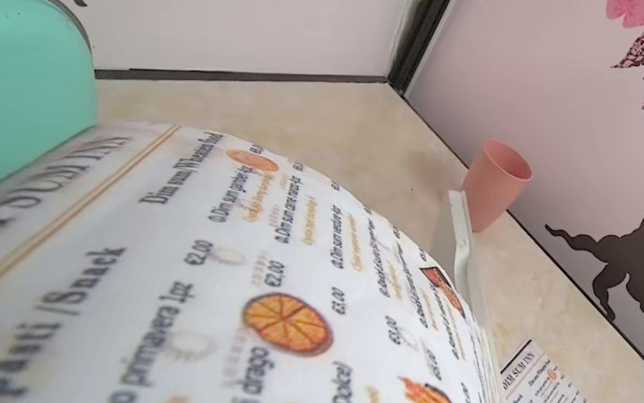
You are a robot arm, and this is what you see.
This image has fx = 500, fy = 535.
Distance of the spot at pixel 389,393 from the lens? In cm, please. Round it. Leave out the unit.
8
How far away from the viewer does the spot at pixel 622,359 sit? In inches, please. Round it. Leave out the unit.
23
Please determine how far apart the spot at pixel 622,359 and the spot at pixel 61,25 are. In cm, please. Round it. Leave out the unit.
66
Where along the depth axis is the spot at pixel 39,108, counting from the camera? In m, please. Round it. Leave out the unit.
0.37
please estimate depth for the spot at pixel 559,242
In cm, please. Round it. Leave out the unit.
77
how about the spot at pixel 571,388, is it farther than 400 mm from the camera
Yes.
